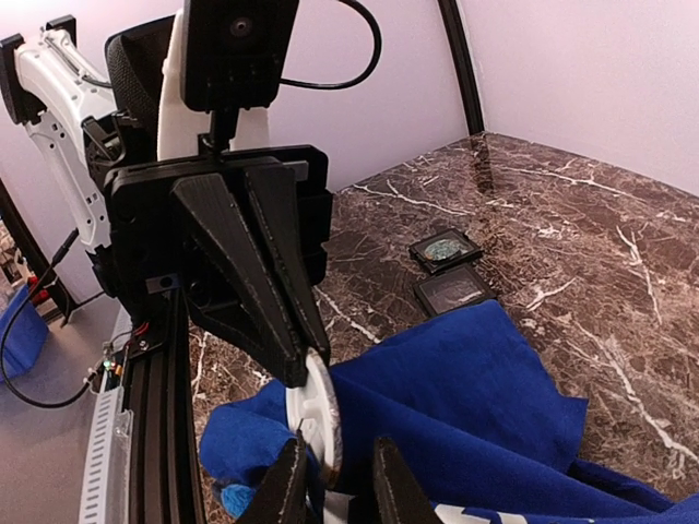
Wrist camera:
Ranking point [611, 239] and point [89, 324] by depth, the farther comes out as point [89, 324].
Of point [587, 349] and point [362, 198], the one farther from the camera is point [362, 198].
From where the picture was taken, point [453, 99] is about 77.3 cm away.
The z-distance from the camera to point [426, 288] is 39.5 cm.
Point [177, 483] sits 27.8 cm from the camera.
